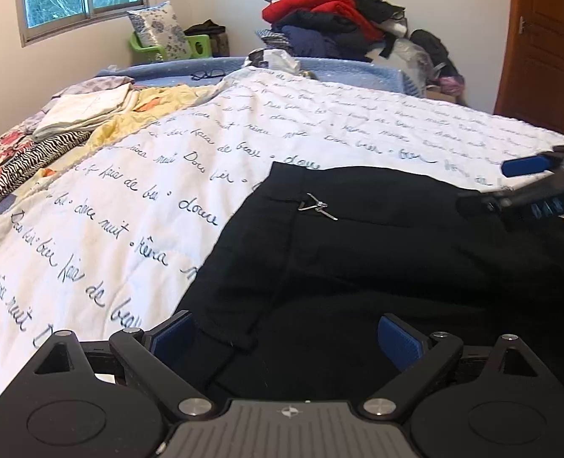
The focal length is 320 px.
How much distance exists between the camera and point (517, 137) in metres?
0.485

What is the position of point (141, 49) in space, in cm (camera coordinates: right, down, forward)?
(-97.1, -124.8, 174.9)

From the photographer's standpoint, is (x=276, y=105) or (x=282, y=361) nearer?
(x=282, y=361)

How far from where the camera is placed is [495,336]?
0.596 feet

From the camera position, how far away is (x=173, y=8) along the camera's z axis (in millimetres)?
2076

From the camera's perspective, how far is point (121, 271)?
0.819ft

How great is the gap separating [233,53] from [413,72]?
5.217ft

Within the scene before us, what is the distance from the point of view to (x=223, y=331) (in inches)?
7.98

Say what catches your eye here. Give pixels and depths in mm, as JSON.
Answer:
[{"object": "script-printed bedspread", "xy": [132, 211], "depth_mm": 312}]

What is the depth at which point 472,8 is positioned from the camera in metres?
1.558

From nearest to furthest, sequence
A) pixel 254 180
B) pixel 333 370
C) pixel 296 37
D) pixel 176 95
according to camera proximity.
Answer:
pixel 333 370
pixel 254 180
pixel 176 95
pixel 296 37

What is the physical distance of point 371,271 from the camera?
0.233m

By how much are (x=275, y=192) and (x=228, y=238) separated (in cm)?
7.9

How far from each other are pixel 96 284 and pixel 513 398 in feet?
0.929

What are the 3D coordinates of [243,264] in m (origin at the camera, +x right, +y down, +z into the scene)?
(-0.031, 0.028, 0.246)

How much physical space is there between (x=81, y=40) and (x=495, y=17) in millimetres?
2909

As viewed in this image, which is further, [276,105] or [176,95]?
[176,95]

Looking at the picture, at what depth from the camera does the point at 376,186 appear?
319 mm
